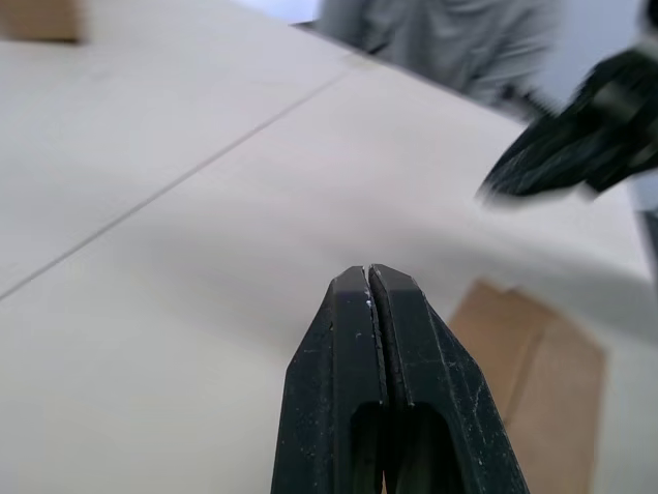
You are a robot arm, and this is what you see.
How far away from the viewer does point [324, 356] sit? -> About 66 mm from the camera.
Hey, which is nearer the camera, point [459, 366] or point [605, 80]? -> Going with point [459, 366].
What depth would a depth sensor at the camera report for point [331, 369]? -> That's 63 mm.
